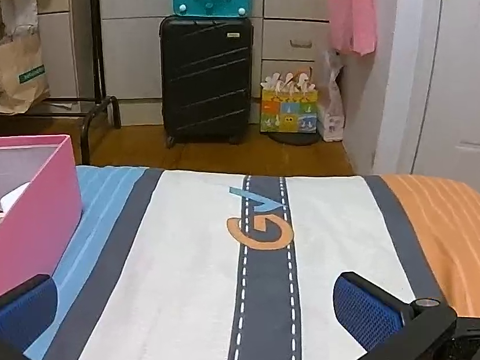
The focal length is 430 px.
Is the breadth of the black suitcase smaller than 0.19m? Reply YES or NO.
NO
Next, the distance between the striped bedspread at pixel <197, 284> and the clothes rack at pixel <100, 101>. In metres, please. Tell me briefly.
Around 1.43m, point to point.
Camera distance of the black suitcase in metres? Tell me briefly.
Close to 1.62m.
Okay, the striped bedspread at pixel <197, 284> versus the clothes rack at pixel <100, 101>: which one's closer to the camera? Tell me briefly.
The striped bedspread is closest.
